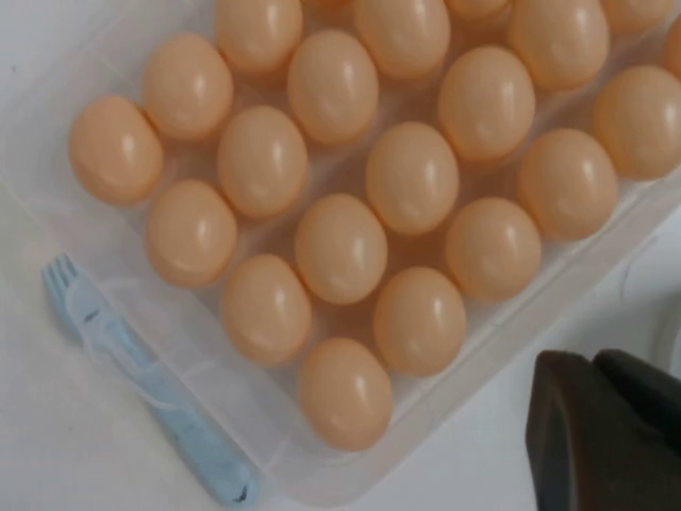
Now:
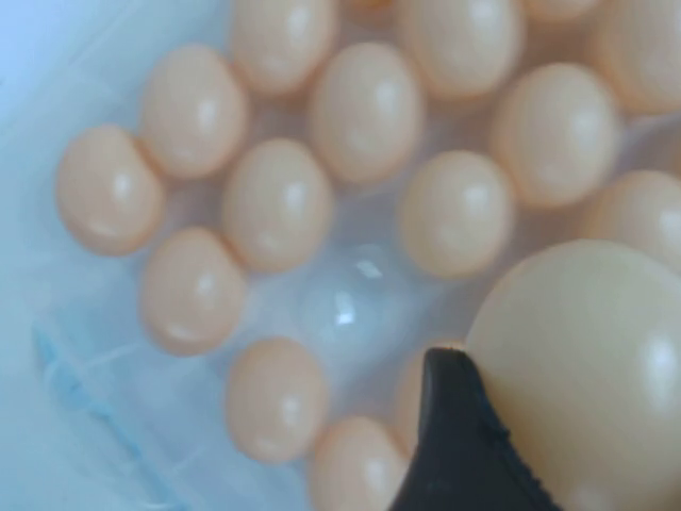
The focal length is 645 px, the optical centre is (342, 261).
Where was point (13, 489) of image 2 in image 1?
[14, 427]
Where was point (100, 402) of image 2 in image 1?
[97, 346]
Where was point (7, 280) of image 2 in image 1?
[13, 240]
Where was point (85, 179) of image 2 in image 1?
[99, 140]
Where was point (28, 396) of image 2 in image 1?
[30, 343]
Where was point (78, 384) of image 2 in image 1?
[77, 331]
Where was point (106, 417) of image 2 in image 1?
[103, 359]
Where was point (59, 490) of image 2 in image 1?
[58, 426]
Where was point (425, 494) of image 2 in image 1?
on the gripper
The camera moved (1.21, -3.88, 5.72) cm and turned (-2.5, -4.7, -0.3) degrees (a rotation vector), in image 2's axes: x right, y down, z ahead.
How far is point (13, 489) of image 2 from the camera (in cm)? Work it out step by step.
In image 1: (14, 427)
Lens distortion: small
With the camera's turn undone = (14, 427) rotated by (2.5, 4.7, 0.3) degrees = (80, 390)
Shift in y = 390 - 489 = -99 px
Pixels from centre = 390 - 261 = 129 px
Depth = (focal length * move down - pixels from centre * move ahead) / shift = (645 * (-3.88) - 129 * 5.72) / (-99) = (-2502.6 - 737.88) / (-99) = -3240.48 / (-99) = 32.7 cm
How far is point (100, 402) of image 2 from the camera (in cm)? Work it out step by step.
In image 1: (97, 346)
Lens distortion: small
With the camera's turn undone = (97, 346) rotated by (2.5, 4.7, 0.3) degrees = (156, 314)
Shift in y = 314 - 402 = -88 px
Pixels from centre = 314 - 261 = 53 px
Depth = (focal length * move down - pixels from centre * move ahead) / shift = (645 * (-3.88) - 53 * 5.72) / (-88) = (-2502.6 - 303.16) / (-88) = -2805.76 / (-88) = 31.9 cm
